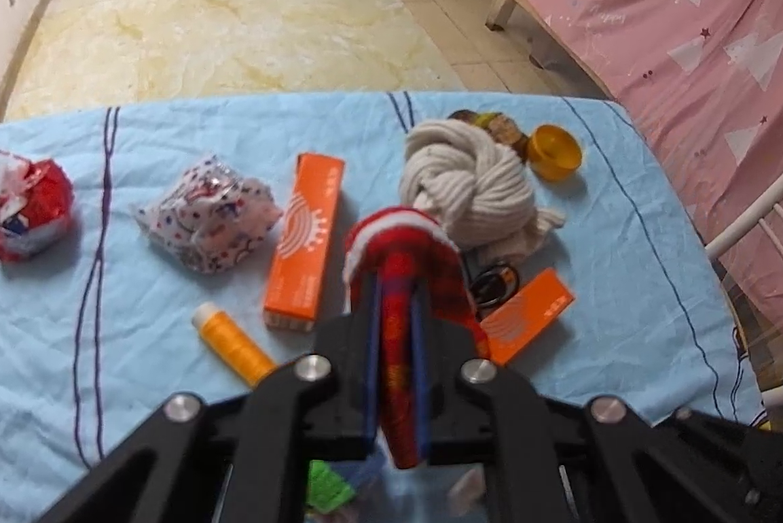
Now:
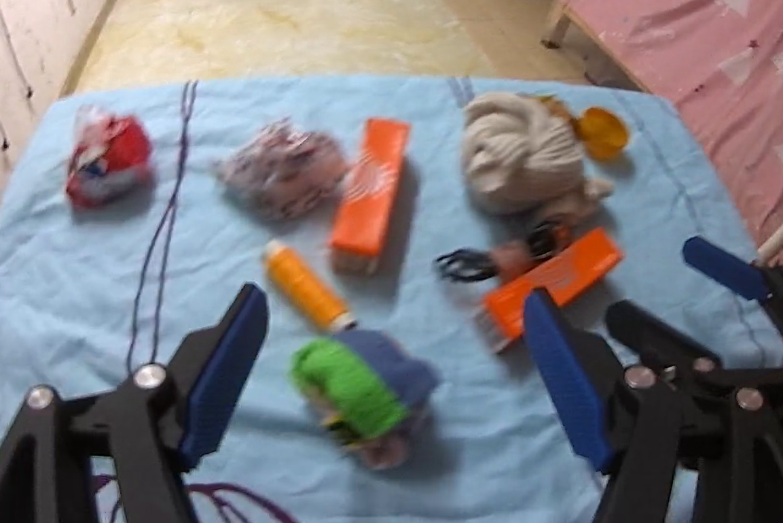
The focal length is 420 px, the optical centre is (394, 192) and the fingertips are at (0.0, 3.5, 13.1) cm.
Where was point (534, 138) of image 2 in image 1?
[481, 176]
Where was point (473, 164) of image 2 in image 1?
[416, 206]
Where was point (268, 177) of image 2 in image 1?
[193, 232]
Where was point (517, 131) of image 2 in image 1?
[463, 168]
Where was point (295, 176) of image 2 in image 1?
[222, 228]
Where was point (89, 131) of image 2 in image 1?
[8, 179]
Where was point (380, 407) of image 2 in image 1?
[329, 488]
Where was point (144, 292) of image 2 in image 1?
[81, 359]
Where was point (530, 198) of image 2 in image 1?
[477, 241]
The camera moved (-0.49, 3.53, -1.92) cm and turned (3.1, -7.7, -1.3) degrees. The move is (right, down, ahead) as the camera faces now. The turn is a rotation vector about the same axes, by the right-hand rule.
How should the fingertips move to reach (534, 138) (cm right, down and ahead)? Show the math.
Match in image 1: (481, 176)
Lens distortion: small
Corrected for the turn = (481, 176) rotated by (-3.1, 7.7, 1.3) degrees = (542, 201)
Disparity in y = 201 - 138 = 63 px
Pixels from centre = 201 - 192 = 9 px
Depth = (focal length * move down - pixels from centre * move ahead) / disparity = (420 * 3.53 - 9 * (-1.92)) / 63 = (1482.6 - (-17.28)) / 63 = 1499.88 / 63 = 23.8 cm
Right of the camera ≈ 8.3 cm
Down from the camera ≈ -3.2 cm
Offset = (right, down, depth) - fingertips = (8.3, -3.2, 23.8) - (0.0, 3.5, 13.1) = (8.3, -6.7, 10.7) cm
Between the fingers? no
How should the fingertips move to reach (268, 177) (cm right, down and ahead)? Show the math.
Match in image 1: (193, 232)
Lens distortion: noticeable, but triangulation still works here
Corrected for the turn = (193, 232) rotated by (-3.1, 7.7, 1.3) degrees = (257, 249)
Disparity in y = 249 - 177 = 72 px
Pixels from centre = 249 - 192 = 57 px
Depth = (focal length * move down - pixels from centre * move ahead) / disparity = (420 * 3.53 - 57 * (-1.92)) / 72 = (1482.6 - (-109.44)) / 72 = 1592.04 / 72 = 22.1 cm
Right of the camera ≈ -6.8 cm
Down from the camera ≈ -0.8 cm
Offset = (right, down, depth) - fingertips = (-6.8, -0.8, 22.1) - (0.0, 3.5, 13.1) = (-6.8, -4.3, 9.0) cm
Between the fingers? no
